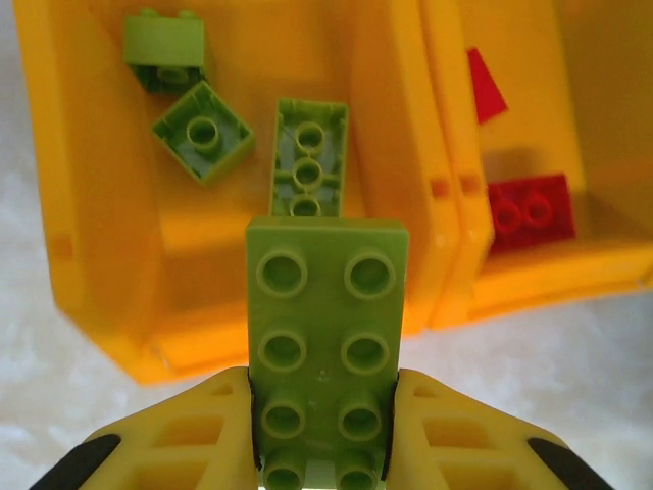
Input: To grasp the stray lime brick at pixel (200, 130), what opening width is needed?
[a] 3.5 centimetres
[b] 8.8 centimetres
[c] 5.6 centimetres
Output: a
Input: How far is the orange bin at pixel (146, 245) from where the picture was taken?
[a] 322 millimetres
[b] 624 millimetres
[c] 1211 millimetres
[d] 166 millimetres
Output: d
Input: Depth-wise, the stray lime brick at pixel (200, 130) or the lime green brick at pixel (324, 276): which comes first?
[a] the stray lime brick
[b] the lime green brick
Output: b
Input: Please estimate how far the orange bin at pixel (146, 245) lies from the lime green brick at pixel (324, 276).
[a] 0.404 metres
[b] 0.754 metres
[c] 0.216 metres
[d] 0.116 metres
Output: d
